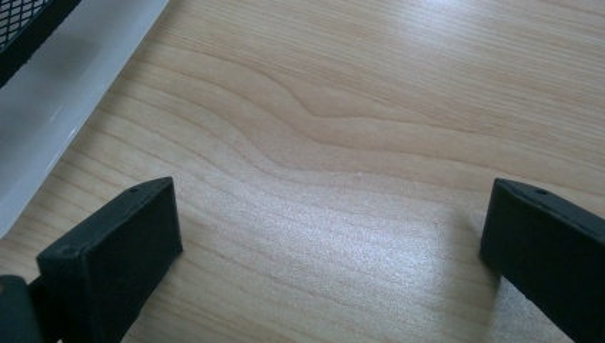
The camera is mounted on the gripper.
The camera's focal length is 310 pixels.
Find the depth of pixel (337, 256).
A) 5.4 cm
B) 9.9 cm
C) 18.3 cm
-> B
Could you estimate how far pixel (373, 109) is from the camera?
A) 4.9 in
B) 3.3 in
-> A
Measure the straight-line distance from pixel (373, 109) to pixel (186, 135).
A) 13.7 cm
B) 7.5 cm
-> B
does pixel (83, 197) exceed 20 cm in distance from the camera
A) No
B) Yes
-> A
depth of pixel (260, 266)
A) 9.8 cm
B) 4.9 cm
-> A
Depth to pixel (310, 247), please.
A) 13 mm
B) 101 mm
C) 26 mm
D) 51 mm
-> B
